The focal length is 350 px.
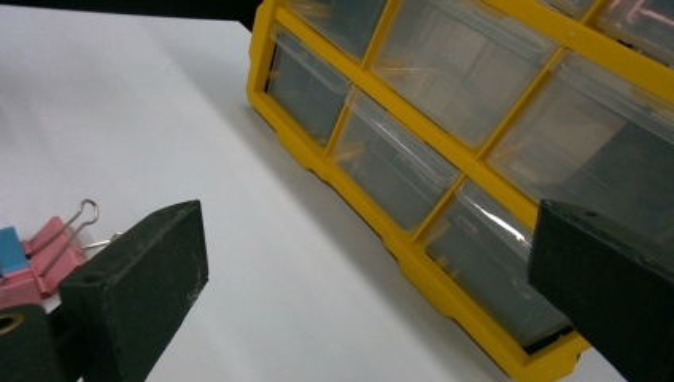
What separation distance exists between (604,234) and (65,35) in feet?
1.703

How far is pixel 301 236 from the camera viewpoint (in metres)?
0.297

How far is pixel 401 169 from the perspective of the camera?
0.958 ft

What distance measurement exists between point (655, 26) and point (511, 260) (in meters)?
0.154

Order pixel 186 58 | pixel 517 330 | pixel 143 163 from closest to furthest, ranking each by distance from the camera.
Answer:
pixel 517 330, pixel 143 163, pixel 186 58

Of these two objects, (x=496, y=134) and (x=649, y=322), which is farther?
(x=496, y=134)

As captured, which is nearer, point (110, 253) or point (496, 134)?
point (110, 253)

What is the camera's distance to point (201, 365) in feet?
0.663

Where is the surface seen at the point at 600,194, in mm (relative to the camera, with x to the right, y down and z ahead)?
(153, 2, 199)

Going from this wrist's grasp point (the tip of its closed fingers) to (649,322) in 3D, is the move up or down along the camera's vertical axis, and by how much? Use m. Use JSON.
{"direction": "down", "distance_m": 0.017}

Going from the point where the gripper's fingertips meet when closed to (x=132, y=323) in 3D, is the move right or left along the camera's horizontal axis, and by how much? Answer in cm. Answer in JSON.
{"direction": "left", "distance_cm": 4.5}

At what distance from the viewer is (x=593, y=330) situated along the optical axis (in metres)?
0.074

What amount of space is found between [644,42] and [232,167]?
0.302 m

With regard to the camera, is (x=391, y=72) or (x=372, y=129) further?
(x=372, y=129)

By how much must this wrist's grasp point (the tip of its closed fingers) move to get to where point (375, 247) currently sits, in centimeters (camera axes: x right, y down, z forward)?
(2.8, 4.5, 20.4)

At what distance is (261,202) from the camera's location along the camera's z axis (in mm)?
309

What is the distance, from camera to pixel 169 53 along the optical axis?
0.440 meters

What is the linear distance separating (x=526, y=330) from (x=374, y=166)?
0.570 feet

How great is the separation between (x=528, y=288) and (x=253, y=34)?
13.61 inches

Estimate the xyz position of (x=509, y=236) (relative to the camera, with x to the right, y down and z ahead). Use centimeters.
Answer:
(11.6, 3.1, 23.1)

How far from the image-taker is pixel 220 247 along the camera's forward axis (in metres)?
0.264

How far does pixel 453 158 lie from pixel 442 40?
0.083 metres

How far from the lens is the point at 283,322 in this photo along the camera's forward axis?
0.780 ft

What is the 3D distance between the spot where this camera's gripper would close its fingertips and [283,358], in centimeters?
15.4

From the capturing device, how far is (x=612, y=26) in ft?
0.586

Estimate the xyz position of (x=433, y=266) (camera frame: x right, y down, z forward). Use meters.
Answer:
(0.081, 0.064, 0.289)

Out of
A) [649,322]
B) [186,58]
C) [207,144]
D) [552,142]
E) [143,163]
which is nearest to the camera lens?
[649,322]
